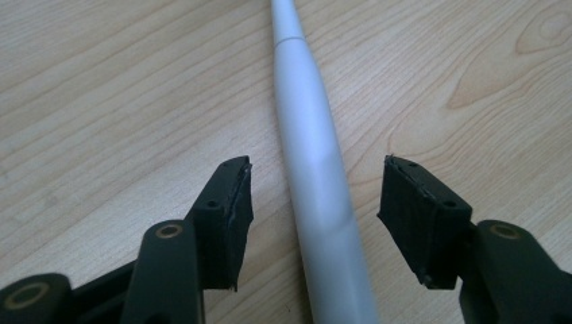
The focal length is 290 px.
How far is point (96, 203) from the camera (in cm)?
13.2
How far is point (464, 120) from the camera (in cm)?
15.2
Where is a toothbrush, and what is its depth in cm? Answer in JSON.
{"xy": [341, 300], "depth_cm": 10.1}
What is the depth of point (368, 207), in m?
0.139
